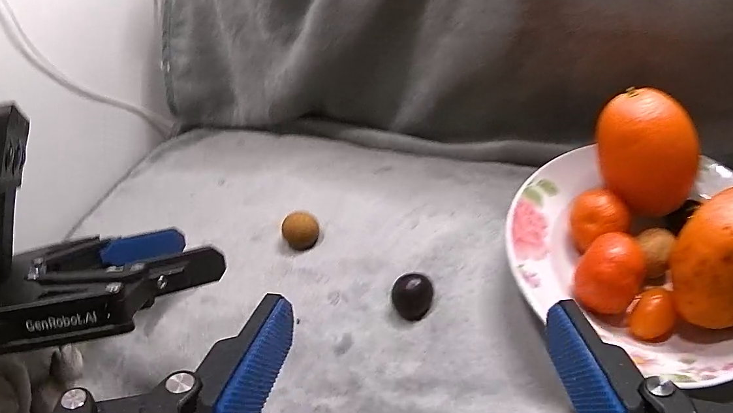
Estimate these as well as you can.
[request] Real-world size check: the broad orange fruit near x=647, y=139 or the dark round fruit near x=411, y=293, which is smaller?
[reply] The dark round fruit.
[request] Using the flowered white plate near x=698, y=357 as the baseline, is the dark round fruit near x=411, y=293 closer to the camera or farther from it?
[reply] Farther.
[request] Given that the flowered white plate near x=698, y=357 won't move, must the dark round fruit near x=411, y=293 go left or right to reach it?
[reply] Right.
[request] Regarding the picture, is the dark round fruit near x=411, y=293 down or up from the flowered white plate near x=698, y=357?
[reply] Up.
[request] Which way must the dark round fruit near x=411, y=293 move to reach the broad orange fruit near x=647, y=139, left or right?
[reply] Right.
